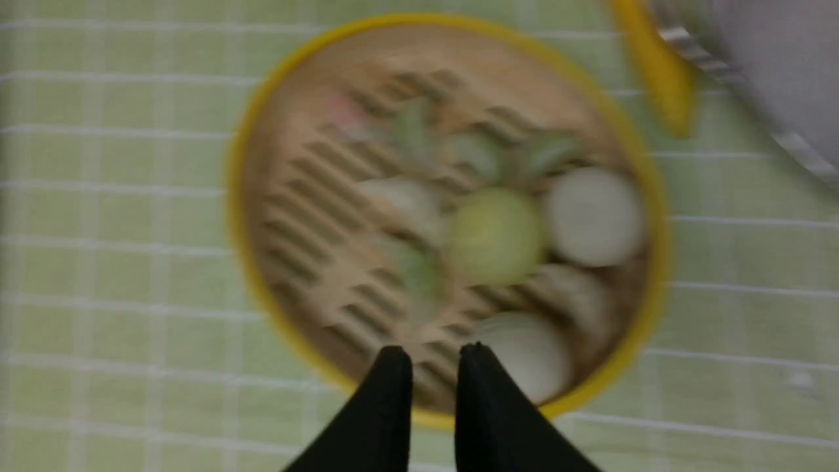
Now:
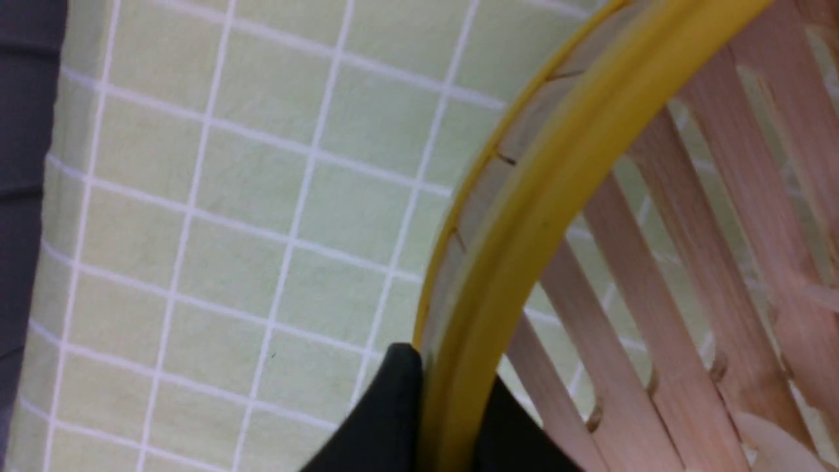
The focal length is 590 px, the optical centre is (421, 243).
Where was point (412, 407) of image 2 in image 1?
on the gripper
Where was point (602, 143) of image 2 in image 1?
moved
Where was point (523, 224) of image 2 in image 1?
moved
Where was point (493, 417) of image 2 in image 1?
on the gripper
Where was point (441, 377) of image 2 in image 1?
on the gripper
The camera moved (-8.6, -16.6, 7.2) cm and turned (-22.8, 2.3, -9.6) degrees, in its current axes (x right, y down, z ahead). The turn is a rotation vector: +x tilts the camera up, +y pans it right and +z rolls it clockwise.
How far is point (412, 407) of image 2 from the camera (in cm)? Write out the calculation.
Same point in image 1: it moves with the camera, so can't triangulate
Estimated depth ~ 9.0 cm
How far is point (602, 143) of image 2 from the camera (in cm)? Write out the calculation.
Same point in image 1: it moved, so can't triangulate
Estimated depth ~ 7.4 cm
